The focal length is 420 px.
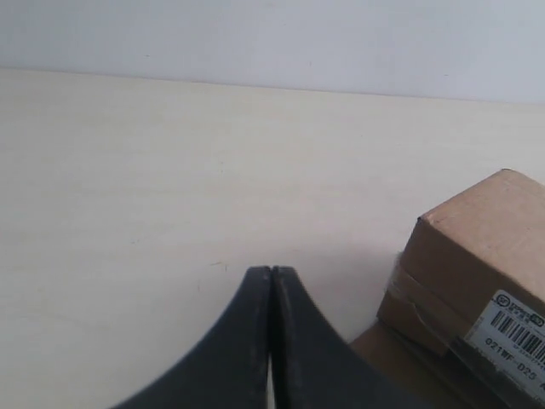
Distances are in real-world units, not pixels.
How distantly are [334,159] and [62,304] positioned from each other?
342 millimetres

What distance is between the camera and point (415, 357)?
1.007 ft

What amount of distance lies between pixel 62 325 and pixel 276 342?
9.84 inches

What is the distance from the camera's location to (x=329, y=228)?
0.42 m

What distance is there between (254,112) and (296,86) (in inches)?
5.07

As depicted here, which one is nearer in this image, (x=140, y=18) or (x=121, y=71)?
(x=140, y=18)

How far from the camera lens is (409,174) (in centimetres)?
52.7

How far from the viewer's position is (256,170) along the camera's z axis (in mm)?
482

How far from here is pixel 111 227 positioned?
0.37m

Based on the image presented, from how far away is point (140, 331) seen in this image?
29.6 cm

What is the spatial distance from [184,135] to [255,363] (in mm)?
470

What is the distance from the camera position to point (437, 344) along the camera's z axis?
0.950 feet

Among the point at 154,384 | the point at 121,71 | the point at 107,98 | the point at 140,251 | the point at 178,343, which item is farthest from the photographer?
the point at 121,71

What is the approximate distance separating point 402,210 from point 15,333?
14.49 inches

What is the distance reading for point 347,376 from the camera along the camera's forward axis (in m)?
0.07

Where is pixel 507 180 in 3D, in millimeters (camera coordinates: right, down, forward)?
(186, -4, 332)

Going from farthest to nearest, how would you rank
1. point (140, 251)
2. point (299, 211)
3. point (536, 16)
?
point (536, 16), point (299, 211), point (140, 251)

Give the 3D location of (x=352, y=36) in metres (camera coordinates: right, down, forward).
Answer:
(0.127, -0.233, 0.659)

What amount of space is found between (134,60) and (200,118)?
6.04 inches

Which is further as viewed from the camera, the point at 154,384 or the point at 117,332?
the point at 117,332

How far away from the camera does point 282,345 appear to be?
8.4cm

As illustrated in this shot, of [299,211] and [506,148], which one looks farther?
[506,148]

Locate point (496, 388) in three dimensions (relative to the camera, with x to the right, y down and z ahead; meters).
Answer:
(0.137, 0.123, 0.257)
